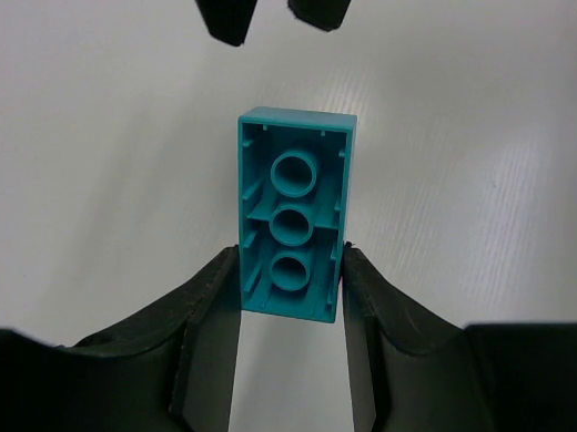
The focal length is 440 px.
(1) Is it the case that the surface at (384, 387) lies farther from the camera than the surface at (119, 70)? Yes or no?
Solution: No
(2) So how far away from us is the surface at (377, 234) in this picture in millimeters?
Solution: 358
(3) Let me know the depth of the surface at (363, 96). In millimeters, please.
Solution: 387
(4) Is the gap between the camera and the surface at (93, 250) smaller than 700 mm? Yes or no?
Solution: Yes
(5) Estimate the distance from the camera to the surface at (151, 232). In millimeters, please.
Solution: 363
(6) Distance of the surface at (484, 207) from the lens in millimeters?
Solution: 361
